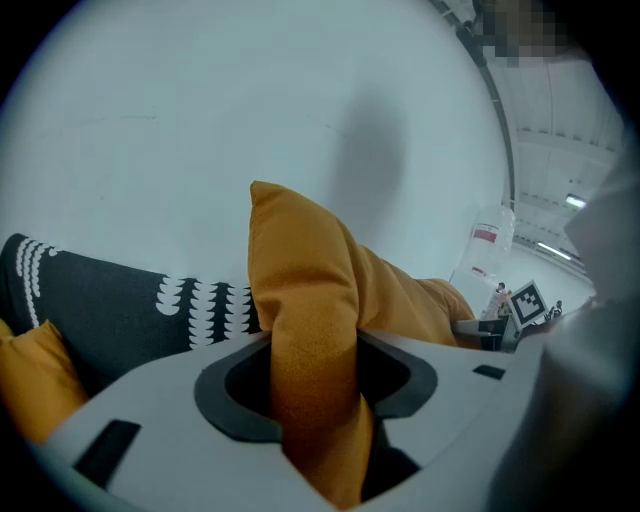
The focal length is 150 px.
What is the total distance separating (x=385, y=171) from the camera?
345mm

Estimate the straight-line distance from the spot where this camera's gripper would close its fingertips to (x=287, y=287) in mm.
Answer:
46

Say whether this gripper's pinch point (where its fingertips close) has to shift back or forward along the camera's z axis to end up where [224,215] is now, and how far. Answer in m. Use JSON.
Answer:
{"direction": "forward", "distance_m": 0.128}

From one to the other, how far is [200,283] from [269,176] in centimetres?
23.7

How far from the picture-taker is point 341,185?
12.28 inches

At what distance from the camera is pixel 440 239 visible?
1.879 feet

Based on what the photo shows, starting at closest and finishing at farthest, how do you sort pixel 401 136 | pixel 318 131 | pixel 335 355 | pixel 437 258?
pixel 335 355 → pixel 318 131 → pixel 401 136 → pixel 437 258

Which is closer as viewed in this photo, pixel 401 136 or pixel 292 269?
pixel 292 269

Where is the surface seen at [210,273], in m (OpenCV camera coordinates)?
(-0.212, 0.033, 0.253)

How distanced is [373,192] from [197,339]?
496 millimetres

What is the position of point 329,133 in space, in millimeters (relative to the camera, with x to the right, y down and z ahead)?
(19, -254, 260)

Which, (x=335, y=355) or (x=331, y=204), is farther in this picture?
(x=331, y=204)

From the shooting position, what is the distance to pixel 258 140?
0.711ft

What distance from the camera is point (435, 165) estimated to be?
42.2 centimetres

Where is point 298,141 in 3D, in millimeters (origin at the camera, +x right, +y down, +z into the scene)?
(-41, -219, 245)

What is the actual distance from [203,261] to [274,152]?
0.241 m

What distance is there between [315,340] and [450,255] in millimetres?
936

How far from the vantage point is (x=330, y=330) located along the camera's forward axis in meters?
0.086

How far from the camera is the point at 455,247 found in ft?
2.245

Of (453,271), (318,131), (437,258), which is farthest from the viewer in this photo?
(453,271)

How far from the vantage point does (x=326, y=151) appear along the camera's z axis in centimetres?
27.2

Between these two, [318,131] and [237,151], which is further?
[318,131]

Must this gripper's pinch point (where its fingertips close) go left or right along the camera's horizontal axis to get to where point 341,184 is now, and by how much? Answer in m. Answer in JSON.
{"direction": "right", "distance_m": 0.039}

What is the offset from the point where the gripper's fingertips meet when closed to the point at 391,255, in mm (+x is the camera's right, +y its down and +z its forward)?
(219, -56, 344)

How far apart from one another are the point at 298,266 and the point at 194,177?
0.262 meters

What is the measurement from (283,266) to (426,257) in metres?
0.657

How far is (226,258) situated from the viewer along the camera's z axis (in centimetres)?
26.0
